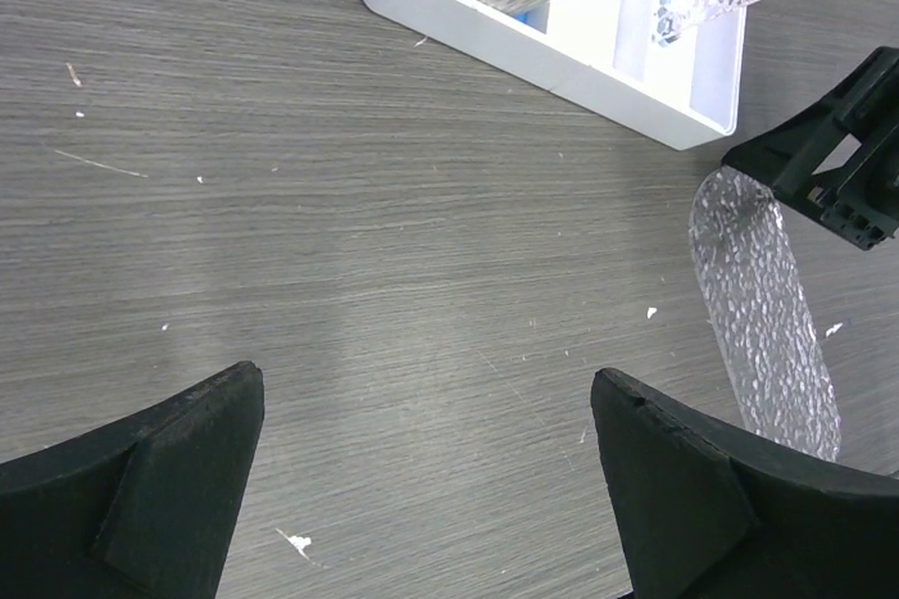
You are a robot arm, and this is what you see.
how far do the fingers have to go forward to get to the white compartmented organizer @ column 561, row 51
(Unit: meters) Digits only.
0.235
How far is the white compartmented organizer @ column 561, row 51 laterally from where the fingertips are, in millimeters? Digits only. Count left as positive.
-76
